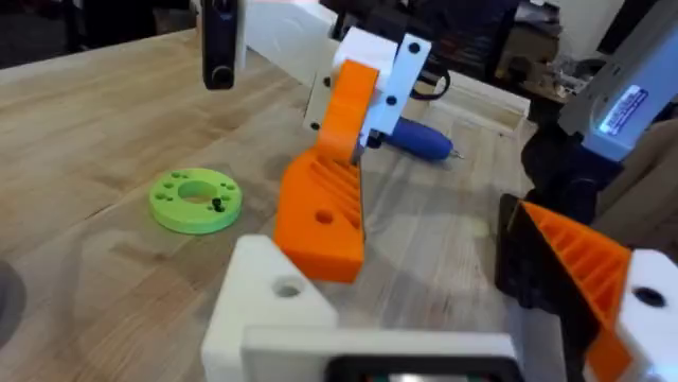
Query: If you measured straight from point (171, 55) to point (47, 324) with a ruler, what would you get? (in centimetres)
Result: 56.6 centimetres
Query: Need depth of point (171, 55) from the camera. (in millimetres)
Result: 715 millimetres
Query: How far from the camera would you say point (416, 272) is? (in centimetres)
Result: 40.9 centimetres
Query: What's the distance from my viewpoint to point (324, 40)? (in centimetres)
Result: 30.9 centimetres
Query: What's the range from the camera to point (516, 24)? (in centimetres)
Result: 171.8 centimetres
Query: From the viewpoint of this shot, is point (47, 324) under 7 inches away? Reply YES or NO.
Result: NO
